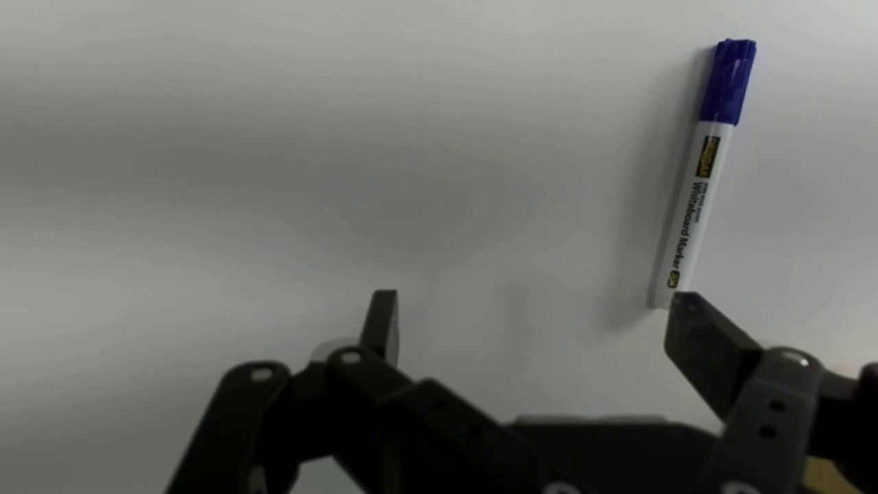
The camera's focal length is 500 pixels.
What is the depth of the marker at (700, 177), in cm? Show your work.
Actual span ≈ 13.0 cm
Opposite edges: (664, 308), (739, 39)
Apparent span = √((739 - 664)² + (308 - 39)²) = 279 px
Distance = focal length · actual span / apparent span = 500 · 13.0 / 279 = 23.3 cm
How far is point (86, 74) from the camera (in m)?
0.21
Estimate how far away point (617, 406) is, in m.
0.28
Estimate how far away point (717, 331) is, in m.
0.13
